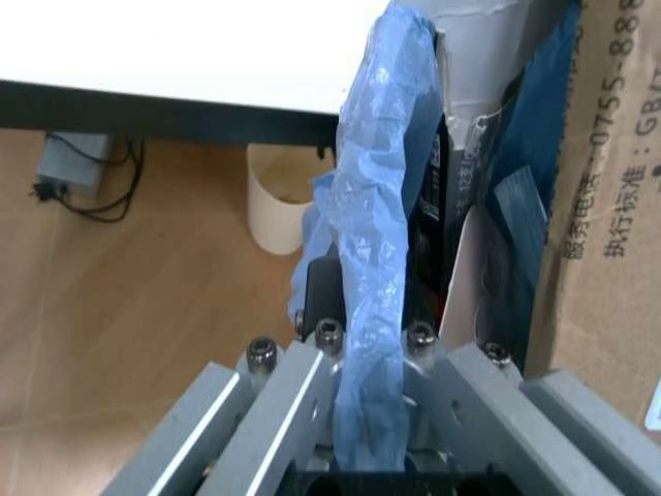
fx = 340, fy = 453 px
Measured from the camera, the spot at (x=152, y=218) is ninety-four centimetres away.
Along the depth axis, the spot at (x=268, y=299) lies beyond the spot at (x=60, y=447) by twenty-five centimetres.
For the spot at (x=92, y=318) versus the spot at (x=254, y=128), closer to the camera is the spot at (x=254, y=128).
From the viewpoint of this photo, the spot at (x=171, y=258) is ninety-one centimetres away.
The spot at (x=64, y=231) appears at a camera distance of eighty-six centimetres.
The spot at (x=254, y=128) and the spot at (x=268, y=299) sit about seventy-six centimetres from each other.
